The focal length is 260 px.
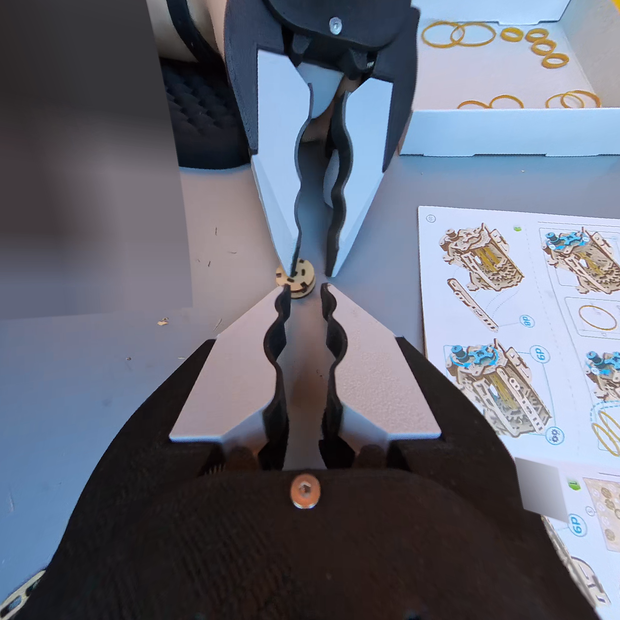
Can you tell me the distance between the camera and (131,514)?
0.05 m

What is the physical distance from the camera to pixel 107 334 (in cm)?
16.3

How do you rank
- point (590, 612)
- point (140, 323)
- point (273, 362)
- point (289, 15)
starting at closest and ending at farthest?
point (590, 612), point (273, 362), point (289, 15), point (140, 323)

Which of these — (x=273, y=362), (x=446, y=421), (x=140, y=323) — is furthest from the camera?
(x=140, y=323)

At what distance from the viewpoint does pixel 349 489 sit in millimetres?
50

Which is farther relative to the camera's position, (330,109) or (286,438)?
(330,109)

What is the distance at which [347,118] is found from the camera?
0.13 metres

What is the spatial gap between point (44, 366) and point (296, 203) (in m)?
0.18

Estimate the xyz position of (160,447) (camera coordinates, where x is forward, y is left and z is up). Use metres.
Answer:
(0.061, 0.035, -0.032)

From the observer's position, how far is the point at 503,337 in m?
0.15

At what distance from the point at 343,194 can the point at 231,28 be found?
8.2 centimetres

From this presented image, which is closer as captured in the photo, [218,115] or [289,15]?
[289,15]

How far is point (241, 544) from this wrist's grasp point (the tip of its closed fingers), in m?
0.12

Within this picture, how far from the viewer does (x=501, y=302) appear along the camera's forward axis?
158 mm

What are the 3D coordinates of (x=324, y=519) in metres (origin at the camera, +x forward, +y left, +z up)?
(0.047, -0.003, -0.037)

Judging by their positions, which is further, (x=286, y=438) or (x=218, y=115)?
(x=218, y=115)

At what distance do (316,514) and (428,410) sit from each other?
0.129ft

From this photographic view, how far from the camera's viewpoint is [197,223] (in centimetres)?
19.1

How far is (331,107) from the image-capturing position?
16.5 centimetres

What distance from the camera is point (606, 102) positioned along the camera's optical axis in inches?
8.28

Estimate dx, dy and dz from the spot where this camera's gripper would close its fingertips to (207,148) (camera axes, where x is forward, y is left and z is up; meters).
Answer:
(0.045, 0.077, 0.110)

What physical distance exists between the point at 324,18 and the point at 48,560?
0.28 meters

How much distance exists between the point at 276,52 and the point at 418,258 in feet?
0.43

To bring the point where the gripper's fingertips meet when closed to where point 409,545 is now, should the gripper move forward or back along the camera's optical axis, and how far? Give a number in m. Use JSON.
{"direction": "back", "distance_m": 0.110}

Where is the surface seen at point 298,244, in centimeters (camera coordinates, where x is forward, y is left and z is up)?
(14.4, 0.7, 3.6)

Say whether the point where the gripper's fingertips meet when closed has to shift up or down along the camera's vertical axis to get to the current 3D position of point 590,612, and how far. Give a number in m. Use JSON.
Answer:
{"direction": "down", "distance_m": 0.060}
